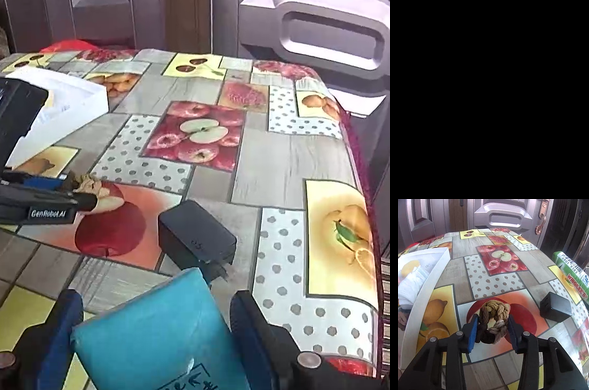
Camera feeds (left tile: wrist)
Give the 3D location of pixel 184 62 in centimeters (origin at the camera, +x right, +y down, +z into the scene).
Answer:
(-1.7, -28.3, 66.1)

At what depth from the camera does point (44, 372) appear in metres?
0.068

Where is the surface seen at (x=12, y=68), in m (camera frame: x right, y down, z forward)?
(-0.439, -0.322, 0.673)

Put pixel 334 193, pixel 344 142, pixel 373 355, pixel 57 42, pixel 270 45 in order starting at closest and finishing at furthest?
pixel 373 355 → pixel 334 193 → pixel 344 142 → pixel 270 45 → pixel 57 42

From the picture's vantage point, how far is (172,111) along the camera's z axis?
1.656 feet

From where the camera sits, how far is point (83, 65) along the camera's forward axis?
660 mm

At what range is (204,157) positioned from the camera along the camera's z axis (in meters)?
0.416

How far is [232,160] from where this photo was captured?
41.1 cm

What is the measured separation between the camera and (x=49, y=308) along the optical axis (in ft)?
0.815

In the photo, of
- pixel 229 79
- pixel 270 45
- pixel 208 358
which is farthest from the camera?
pixel 270 45

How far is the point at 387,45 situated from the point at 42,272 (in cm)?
94.3

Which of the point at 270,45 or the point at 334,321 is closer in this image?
the point at 334,321

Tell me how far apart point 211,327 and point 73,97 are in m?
0.522

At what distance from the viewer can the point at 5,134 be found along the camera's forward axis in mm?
192

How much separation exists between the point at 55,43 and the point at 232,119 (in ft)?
2.723

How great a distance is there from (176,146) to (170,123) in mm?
60

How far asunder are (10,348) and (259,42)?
35.76 inches

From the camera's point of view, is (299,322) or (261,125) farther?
(261,125)

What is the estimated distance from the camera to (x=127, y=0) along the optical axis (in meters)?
0.856

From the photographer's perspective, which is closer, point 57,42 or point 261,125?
point 261,125

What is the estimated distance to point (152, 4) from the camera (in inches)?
32.98

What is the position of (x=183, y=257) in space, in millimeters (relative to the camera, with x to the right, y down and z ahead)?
(-10, 53, 276)
